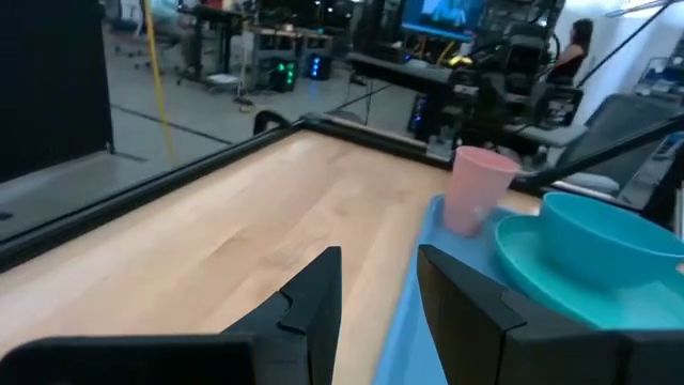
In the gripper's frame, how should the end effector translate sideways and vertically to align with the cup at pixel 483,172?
Right by 161 mm, down by 64 mm
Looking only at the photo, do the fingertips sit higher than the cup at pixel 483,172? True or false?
False
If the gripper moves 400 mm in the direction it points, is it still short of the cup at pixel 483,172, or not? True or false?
False
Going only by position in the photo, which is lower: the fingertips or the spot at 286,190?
The fingertips
